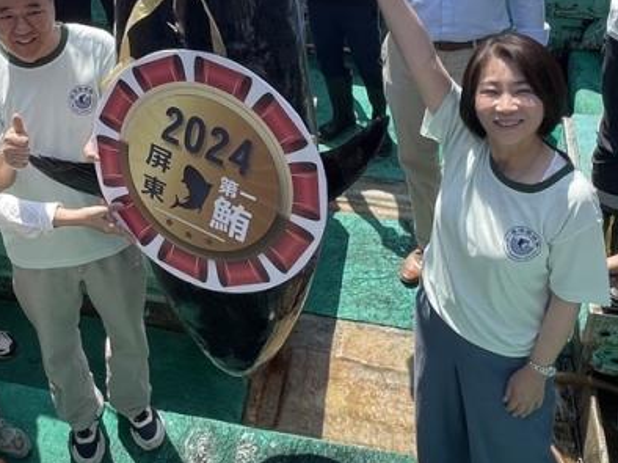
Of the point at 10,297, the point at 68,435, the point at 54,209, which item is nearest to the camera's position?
the point at 54,209

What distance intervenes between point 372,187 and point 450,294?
8.19ft

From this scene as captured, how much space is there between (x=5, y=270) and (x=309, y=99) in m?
2.27

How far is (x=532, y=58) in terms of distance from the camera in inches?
81.3

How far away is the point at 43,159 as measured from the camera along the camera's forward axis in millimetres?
2451

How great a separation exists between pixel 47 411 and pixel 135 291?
911mm

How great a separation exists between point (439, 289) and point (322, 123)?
2911 millimetres

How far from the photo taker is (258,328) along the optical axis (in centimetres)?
262

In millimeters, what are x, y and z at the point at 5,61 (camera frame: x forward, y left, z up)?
(2467, 969, 536)

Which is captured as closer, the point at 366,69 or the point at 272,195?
the point at 272,195

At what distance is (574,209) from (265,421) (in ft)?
6.51

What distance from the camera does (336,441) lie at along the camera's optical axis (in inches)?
140

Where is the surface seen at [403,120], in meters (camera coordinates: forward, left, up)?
(3.71, -0.41, 0.51)

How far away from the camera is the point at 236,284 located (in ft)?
7.70

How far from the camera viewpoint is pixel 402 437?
372 centimetres

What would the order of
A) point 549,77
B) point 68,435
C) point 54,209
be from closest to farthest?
point 549,77, point 54,209, point 68,435

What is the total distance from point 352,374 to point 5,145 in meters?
2.10

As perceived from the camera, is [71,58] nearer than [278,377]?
Yes

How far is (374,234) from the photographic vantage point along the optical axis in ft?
15.1

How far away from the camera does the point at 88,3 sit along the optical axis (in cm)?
405

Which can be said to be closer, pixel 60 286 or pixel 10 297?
pixel 60 286

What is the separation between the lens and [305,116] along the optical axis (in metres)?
2.51

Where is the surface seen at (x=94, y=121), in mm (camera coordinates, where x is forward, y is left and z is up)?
(2300, 622, 317)
